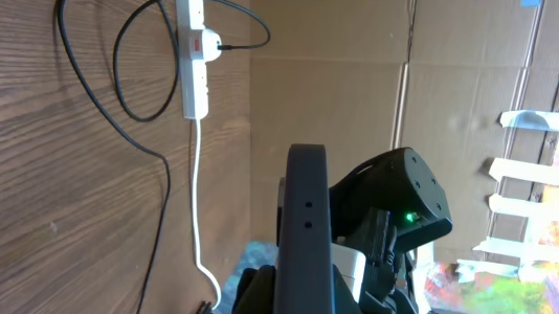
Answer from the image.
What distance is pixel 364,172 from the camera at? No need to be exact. 10 in
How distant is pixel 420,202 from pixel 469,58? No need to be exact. 32 in
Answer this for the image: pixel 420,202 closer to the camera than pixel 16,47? Yes
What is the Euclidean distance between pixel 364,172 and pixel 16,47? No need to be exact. 12 in
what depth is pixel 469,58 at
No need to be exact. 35 in
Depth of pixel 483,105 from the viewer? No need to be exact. 35 in
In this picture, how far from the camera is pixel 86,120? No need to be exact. 15 in
